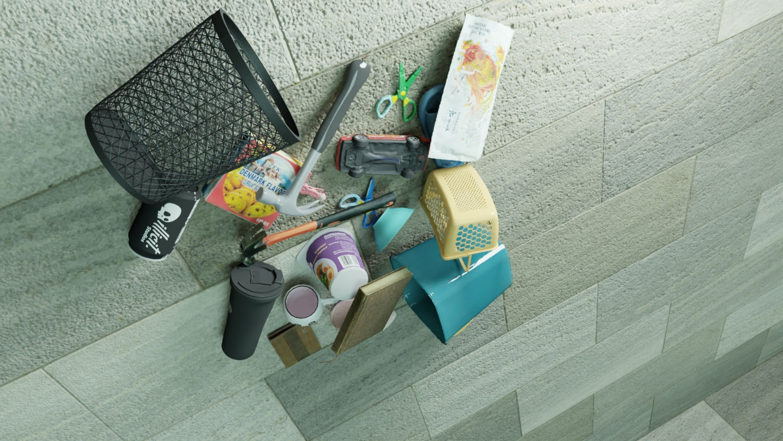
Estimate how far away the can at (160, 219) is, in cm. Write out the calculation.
Opposite edges: (194, 186), (155, 260)
Physical span across the line of sight ≈ 14.5 cm
Apparent span = √((194 − 155)² + (260 − 186)²) = 84 px
Focal length ≈ 560 px
Depth = focal length × physical span ÷ apparent span = 560 × 14.5 ÷ 84 = 96.7 cm
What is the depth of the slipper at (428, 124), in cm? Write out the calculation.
Opposite edges: (428, 89), (448, 167)
Physical span across the line of sight ≈ 16.4 cm
Apparent span = √((448 − 428)² + (167 − 89)²) = 81 px
Depth = focal length × physical span ÷ apparent span = 560 × 16.4 ÷ 81 = 113.4 cm
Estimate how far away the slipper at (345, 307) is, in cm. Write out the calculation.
Opposite edges: (329, 314), (396, 315)
Physical span across the line of sight ≈ 15.9 cm
Apparent span = √((396 − 329)² + (315 − 314)²) = 67 px
Depth = focal length × physical span ÷ apparent span = 560 × 15.9 ÷ 67 = 132.9 cm
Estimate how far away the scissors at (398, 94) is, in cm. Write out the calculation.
Opposite edges: (417, 68), (410, 120)
Physical span across the line of sight ≈ 10.0 cm
Apparent span = √((417 − 410)² + (120 − 68)²) = 52 px
Depth = focal length × physical span ÷ apparent span = 560 × 10.0 ÷ 52 = 107.7 cm
